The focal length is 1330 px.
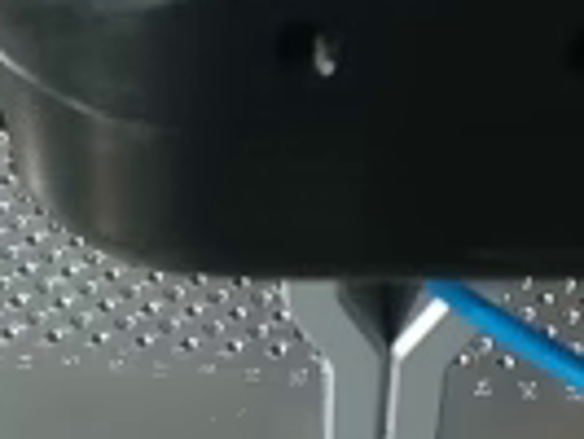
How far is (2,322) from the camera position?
0.592 meters

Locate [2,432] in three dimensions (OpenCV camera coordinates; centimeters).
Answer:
(-12.1, 8.8, 54.8)

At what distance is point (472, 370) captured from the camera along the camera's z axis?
58.0 centimetres

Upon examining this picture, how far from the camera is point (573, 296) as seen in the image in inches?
24.16

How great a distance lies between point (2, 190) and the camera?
0.656 meters

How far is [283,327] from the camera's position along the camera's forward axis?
597 millimetres

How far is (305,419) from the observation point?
1.826 feet

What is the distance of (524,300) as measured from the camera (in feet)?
2.008

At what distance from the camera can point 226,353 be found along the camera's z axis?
583 millimetres

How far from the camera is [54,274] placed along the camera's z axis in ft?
2.022
